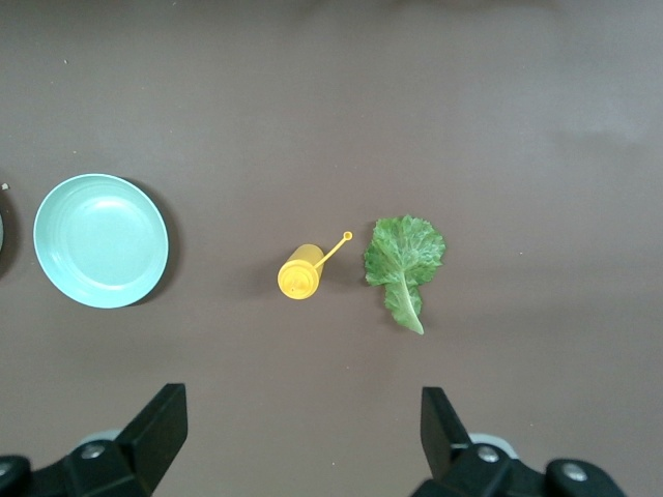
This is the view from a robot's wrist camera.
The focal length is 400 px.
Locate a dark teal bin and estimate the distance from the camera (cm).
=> This photo doesn't show any dark teal bin.
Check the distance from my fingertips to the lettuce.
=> 43.2 centimeters
